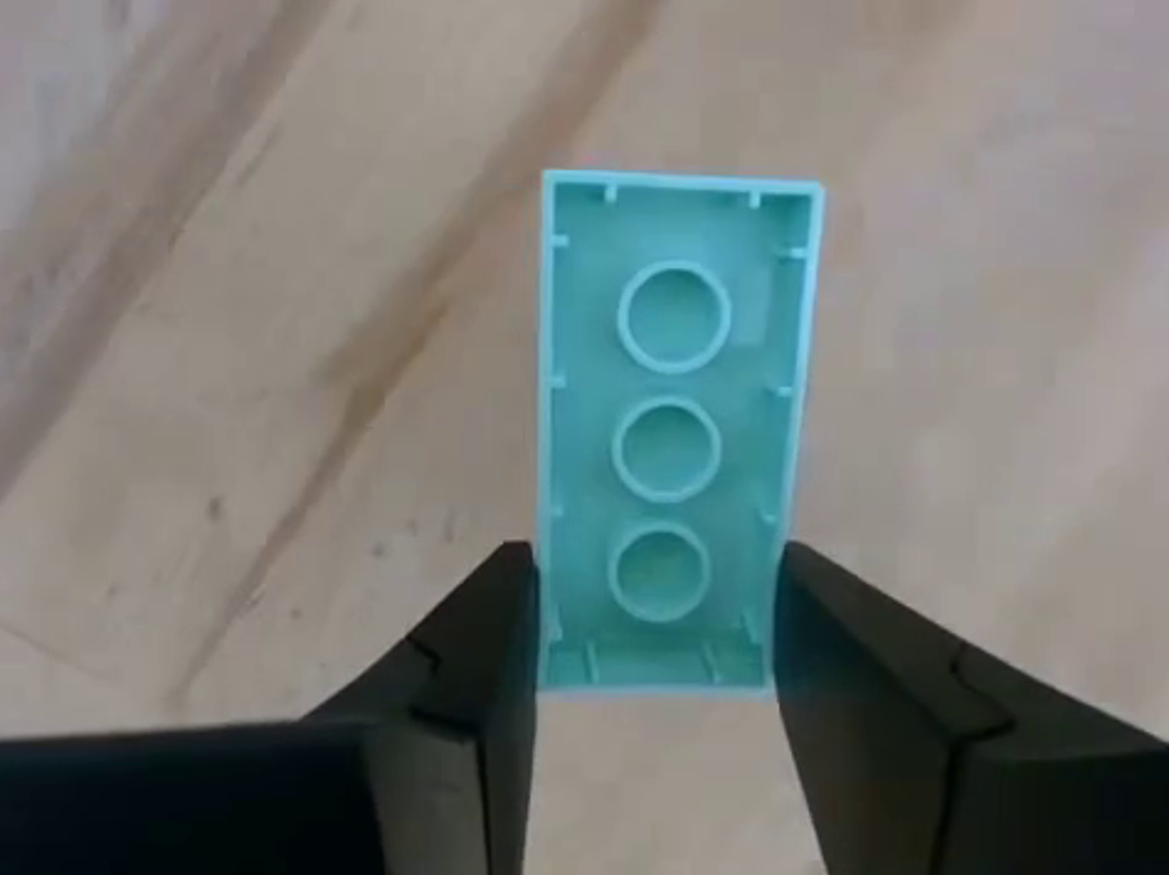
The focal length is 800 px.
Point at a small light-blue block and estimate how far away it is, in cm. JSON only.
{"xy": [676, 252], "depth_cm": 9.2}
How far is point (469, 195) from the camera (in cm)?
14.8
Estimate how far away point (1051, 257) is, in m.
0.17
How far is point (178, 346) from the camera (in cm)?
14.7
